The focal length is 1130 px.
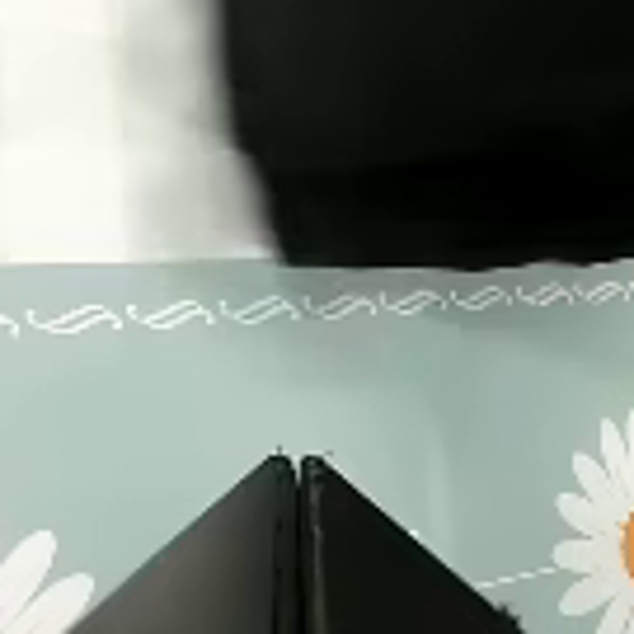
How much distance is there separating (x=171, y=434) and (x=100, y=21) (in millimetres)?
140

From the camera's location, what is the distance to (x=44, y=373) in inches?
13.97

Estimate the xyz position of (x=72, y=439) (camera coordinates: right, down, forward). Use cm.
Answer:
(-7.7, 3.9, 35.8)

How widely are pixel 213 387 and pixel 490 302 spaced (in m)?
0.130

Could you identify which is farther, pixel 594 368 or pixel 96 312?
pixel 594 368

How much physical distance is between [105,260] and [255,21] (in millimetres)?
104

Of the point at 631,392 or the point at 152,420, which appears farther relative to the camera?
the point at 631,392

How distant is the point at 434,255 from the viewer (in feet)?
1.447

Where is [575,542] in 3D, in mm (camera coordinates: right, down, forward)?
(107, 94, 468)

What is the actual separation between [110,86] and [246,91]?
0.052 m

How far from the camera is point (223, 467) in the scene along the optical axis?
15.16 inches

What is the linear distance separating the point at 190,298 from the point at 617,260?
0.204m

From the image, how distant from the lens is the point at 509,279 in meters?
0.463

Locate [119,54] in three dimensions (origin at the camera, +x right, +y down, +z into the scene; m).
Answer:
(-0.066, -0.088, 0.379)

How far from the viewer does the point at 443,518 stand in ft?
1.420

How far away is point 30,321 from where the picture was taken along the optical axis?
354mm

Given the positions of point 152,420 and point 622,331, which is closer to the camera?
point 152,420

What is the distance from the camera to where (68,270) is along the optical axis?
36.2 cm

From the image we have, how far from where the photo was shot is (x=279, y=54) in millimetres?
401

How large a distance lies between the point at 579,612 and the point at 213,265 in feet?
0.706

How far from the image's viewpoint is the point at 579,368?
1.572 ft
